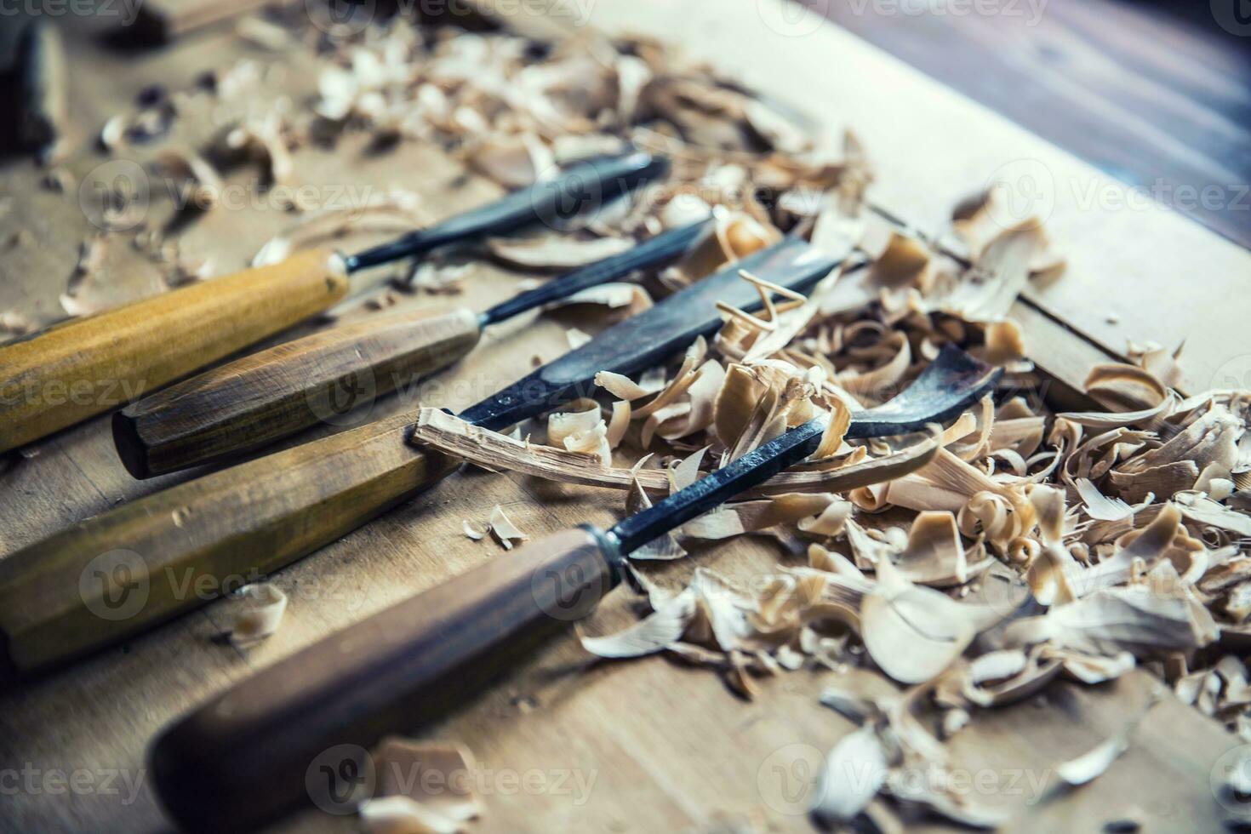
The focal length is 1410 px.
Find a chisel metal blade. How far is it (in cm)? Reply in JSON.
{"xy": [803, 439], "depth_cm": 39.9}
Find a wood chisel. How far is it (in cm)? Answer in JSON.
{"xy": [333, 370], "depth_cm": 41.4}
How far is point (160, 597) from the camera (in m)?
0.361
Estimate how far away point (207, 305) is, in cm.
43.1
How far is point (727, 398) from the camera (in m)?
0.423
